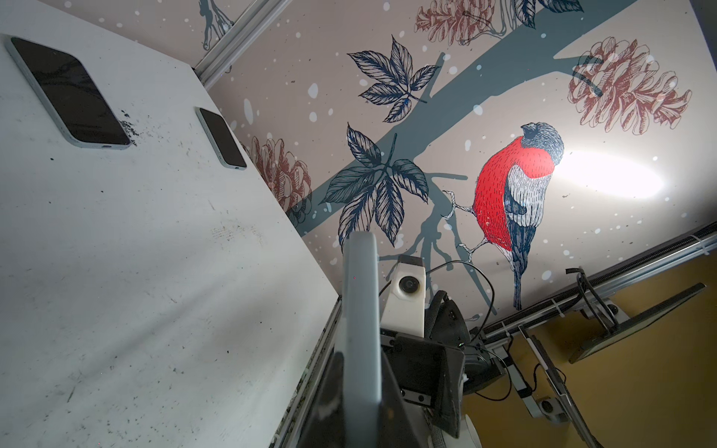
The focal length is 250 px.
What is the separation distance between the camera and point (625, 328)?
0.482 m

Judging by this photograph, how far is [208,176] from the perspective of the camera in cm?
51.1

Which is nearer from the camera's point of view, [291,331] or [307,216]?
[291,331]

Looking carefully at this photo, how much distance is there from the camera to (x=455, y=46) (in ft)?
1.897

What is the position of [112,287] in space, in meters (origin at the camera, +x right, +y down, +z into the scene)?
(-0.279, 0.074, 0.287)

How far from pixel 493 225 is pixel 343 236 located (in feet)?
1.331

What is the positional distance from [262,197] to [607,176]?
2.693ft

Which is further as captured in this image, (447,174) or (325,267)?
(325,267)

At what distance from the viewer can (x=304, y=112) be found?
0.685 meters

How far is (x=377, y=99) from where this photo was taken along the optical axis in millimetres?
638

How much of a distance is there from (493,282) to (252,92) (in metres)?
0.830

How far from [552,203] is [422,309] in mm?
541

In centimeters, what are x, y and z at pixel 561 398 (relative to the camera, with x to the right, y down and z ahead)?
(45.4, 37.4, 55.8)

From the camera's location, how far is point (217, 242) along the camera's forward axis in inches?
17.58

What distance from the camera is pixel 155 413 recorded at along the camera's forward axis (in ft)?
0.865

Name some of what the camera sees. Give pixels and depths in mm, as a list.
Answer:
- phone case [359,310]: 79 mm

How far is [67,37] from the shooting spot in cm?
39.6

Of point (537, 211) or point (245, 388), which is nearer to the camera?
point (245, 388)
